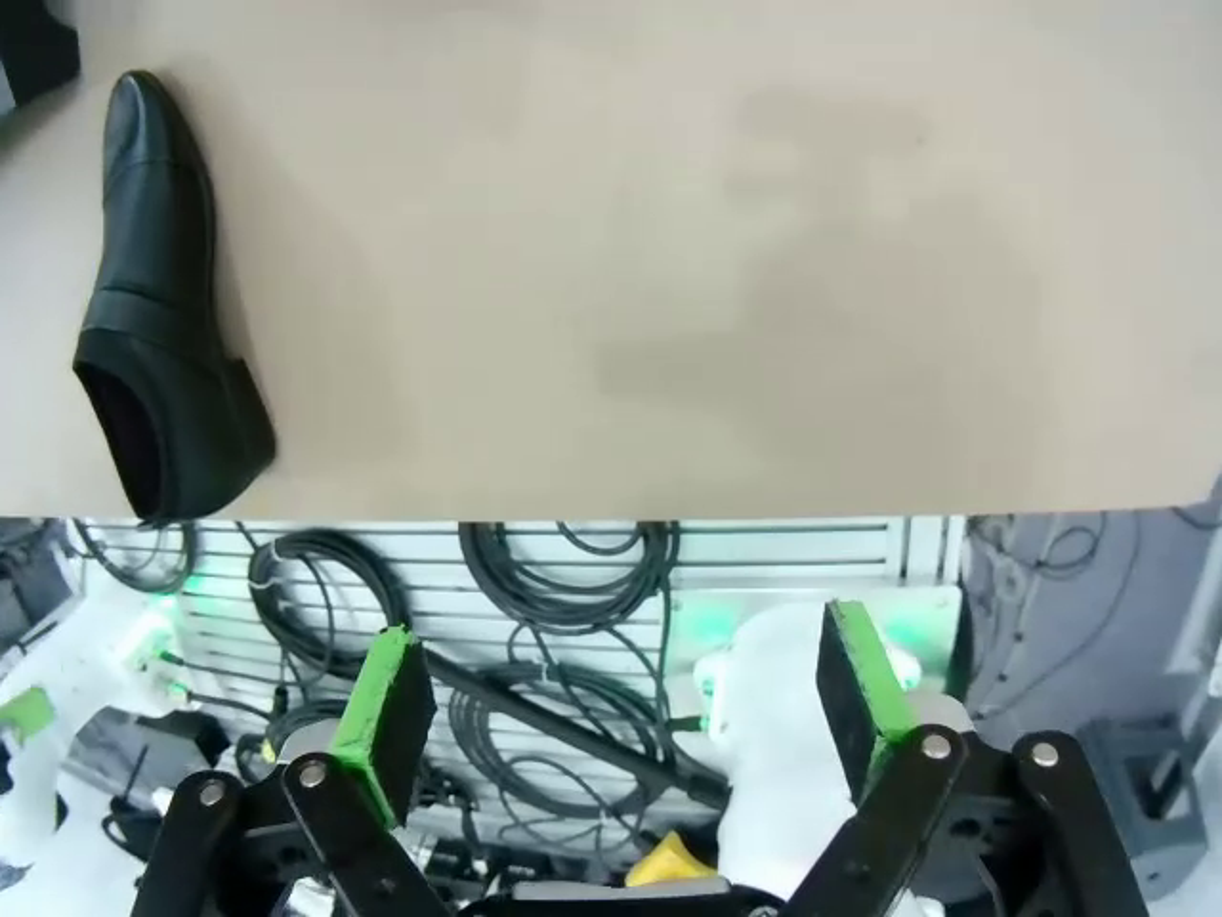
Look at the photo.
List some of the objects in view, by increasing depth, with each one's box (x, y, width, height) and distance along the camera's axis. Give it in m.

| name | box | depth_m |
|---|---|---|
| black leather shoe | [73, 73, 202, 449] | 0.315 |
| yellow plastic object | [624, 831, 94, 55] | 0.636 |

